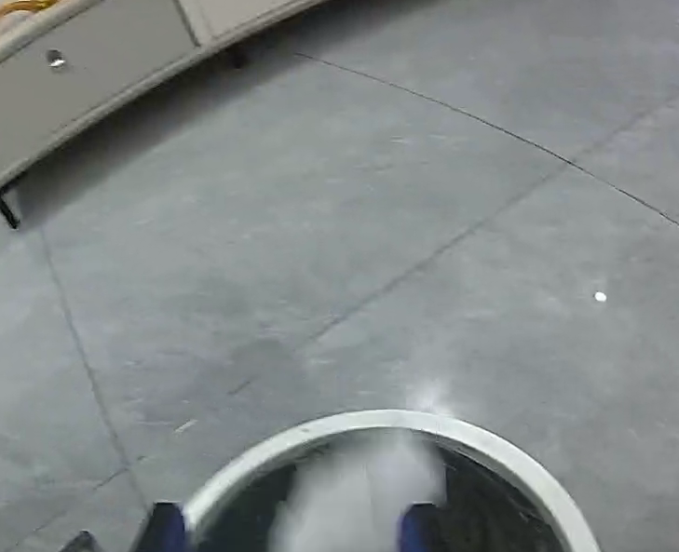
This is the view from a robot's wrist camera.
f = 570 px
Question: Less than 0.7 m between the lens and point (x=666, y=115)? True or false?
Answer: false

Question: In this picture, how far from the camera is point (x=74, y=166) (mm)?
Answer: approximately 1391 mm

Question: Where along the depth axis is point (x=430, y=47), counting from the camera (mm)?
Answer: approximately 1330 mm

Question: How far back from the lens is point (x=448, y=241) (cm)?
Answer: approximately 81.9 cm

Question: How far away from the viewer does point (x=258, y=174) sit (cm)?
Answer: approximately 108.0 cm

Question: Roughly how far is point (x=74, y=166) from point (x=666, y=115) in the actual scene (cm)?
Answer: approximately 138.4 cm

